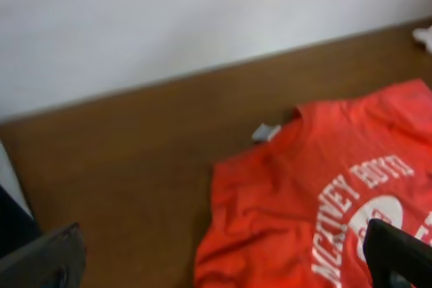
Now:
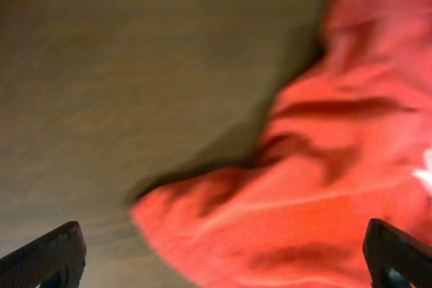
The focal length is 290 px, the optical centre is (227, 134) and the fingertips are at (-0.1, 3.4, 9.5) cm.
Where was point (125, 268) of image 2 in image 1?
out of view
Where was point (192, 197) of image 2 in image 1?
out of view
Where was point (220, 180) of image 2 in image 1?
out of view
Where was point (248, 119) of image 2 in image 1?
[182, 275]
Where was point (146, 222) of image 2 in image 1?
out of view
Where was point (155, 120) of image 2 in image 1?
out of view
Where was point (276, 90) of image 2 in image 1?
[194, 250]
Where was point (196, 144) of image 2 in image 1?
out of view
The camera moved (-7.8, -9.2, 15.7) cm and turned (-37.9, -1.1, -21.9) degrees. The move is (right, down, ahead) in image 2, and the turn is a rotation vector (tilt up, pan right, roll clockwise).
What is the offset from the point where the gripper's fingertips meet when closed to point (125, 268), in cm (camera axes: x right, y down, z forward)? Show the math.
Same point in image 1: out of view, so can't triangulate
Estimated depth ≈ 20.1 cm
Right of the camera = (x − centre x) × depth / focal length = (125 − 227) × 20.1 / 290 = -7.1 cm
Down from the camera = (y − centre y) × depth / focal length = (268 − 134) × 20.1 / 290 = 9.3 cm
From the fingertips = (right, down, depth) − fingertips = (-7.1, 9.3, 20.1) − (-0.1, 3.4, 9.5) = (-7.0, 5.9, 10.6) cm
Would the fingertips close on that exact spot? no
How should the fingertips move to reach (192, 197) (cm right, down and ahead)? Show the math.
Same point in image 1: out of view, so can't triangulate
Estimated depth ≈ 20.1 cm
Right of the camera = (x − centre x) × depth / focal length = (192 − 227) × 20.1 / 290 = -2.4 cm
Down from the camera = (y − centre y) × depth / focal length = (197 − 134) × 20.1 / 290 = 4.4 cm
From the fingertips = (right, down, depth) − fingertips = (-2.4, 4.4, 20.1) − (-0.1, 3.4, 9.5) = (-2.3, 1.0, 10.6) cm
Would the fingertips close on that exact spot? no
